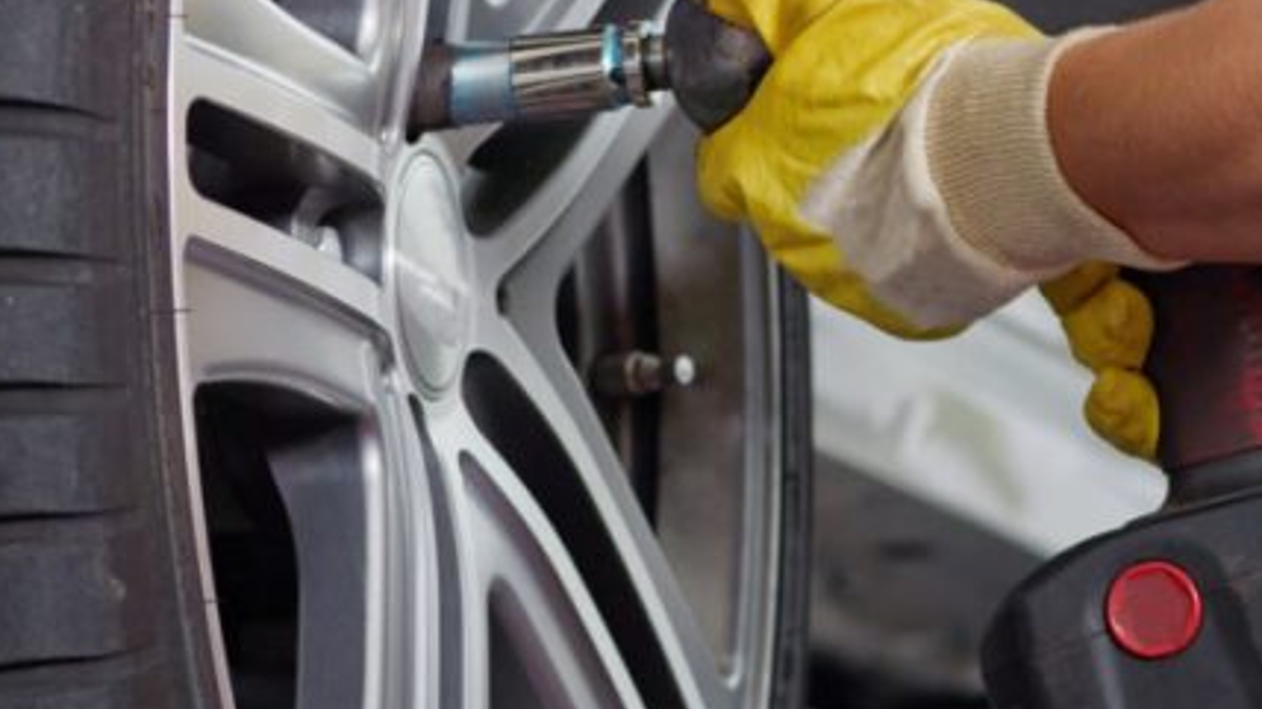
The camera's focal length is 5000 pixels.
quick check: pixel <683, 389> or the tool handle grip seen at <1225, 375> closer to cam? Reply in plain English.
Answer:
Pretty sure it's the tool handle grip seen at <1225, 375>.
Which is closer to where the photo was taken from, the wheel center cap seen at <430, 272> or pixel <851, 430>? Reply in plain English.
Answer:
The wheel center cap seen at <430, 272> is closer to the camera.
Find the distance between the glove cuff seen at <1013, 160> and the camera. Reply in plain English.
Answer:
Close to 134 centimeters.
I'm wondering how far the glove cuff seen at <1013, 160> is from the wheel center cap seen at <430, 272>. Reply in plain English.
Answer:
The distance is about 19 centimeters.
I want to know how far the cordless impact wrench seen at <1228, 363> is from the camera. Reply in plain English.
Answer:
The depth is 145 centimeters.
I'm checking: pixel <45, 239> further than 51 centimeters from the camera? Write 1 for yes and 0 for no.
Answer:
1
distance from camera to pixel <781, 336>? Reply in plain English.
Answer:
Somewhere near 166 centimeters.
